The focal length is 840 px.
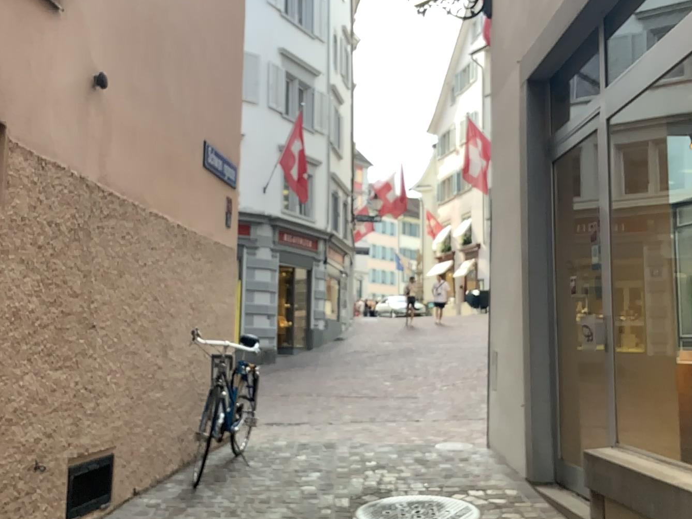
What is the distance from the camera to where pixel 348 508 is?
4885mm

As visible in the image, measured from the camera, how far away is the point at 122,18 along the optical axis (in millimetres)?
4885

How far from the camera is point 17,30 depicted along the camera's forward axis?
147 inches

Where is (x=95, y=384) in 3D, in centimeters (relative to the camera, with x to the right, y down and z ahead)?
(-136, 68, 457)

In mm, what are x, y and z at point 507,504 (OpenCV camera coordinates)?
(934, 1420, 4899)

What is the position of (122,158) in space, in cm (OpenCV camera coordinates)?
(-132, -59, 494)

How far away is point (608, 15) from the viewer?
4286 millimetres

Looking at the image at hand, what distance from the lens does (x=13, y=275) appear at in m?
3.68

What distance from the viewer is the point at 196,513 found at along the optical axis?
15.5 ft

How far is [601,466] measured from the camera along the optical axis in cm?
400

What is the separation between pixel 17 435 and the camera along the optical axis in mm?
3736

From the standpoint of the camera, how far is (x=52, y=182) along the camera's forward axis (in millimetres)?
4078
